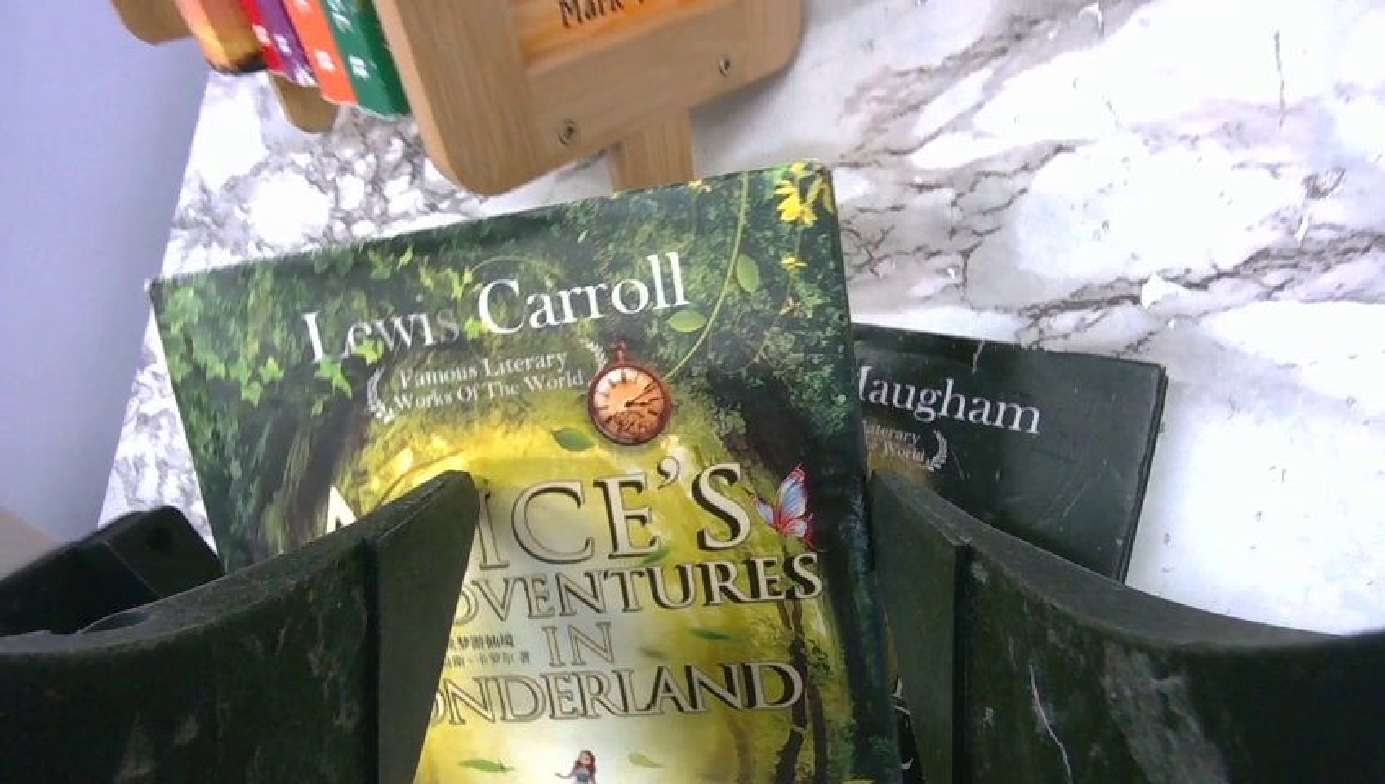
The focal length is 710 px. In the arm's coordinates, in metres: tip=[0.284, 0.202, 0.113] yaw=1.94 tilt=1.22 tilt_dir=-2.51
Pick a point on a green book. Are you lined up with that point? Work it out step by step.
Green book: pixel (588, 350)
Going straight down, the gripper lands at: (665, 484)
Error right in the image ≈ -0.001 m
Error up in the image ≈ 0.024 m
Image right, in the arm's axes = (cos(yaw), sin(yaw)) = (cos(1.94), sin(1.94)) = (-0.361, 0.933)
Image up, in the arm's axes = (-sin(yaw), cos(yaw)) = (-0.933, -0.361)
Move = error right × image right + error up × image up = -0.001 × (-0.361, 0.933) + 0.024 × (-0.933, -0.361) = (-0.022, -0.010) m
Target = tip + move = (0.284, 0.202) + (-0.022, -0.010) = (0.262, 0.192) m
Distance to move = √((-0.022)² + (-0.010)²) = 0.024 m
Lined up (within 0.02 m)? 0.024 ≥ 0.02, so no
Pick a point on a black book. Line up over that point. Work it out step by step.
Black book: pixel (1016, 425)
Going straight down, the gripper lands at: (665, 484)
Error right in the image ≈ 0.056 m
Error up in the image ≈ 0.019 m
Image right, in the arm's axes = (cos(yaw), sin(yaw)) = (cos(1.94), sin(1.94)) = (-0.361, 0.933)
Image up, in the arm's axes = (-sin(yaw), cos(yaw)) = (-0.933, -0.361)
Move = error right × image right + error up × image up = 0.056 × (-0.361, 0.933) + 0.019 × (-0.933, -0.361) = (-0.038, 0.045) m
Target = tip + move = (0.284, 0.202) + (-0.038, 0.045) = (0.246, 0.247) m
Distance to move = √((-0.038)² + 0.045²) = 0.059 m
Lined up to begin with (within 0.02 m)? 0.059 ≥ 0.02, so no
